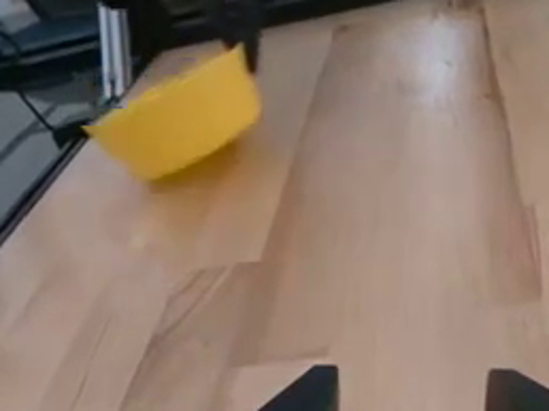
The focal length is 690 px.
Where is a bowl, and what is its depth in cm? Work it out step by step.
Pixel: (179, 113)
Edge pixels: (115, 159), (253, 79)
Size in the image = √((253 - 115)² + (159 - 79)²) = 160 px
Real size ≈ 11.0 cm
Distance from the camera = focal length × real size / size in the image = 690 × 11.0 / 160 = 47.4 cm
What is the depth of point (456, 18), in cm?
60.8
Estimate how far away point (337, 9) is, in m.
0.70
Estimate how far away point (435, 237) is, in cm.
35.3
